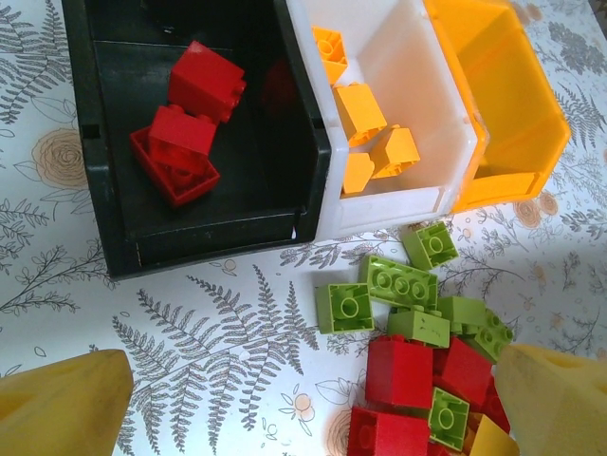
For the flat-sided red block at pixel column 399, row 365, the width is 4 cm.
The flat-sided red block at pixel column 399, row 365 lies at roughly 24 cm from the camera.
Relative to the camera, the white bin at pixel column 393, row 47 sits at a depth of 30 cm.
